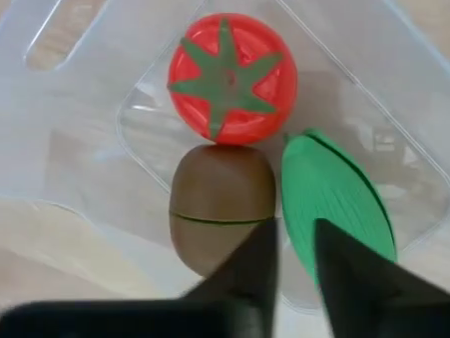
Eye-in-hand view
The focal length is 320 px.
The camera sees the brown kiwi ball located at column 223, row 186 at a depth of 13cm.
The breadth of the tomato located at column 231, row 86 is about 5cm.
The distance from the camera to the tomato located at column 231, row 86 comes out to 12cm.
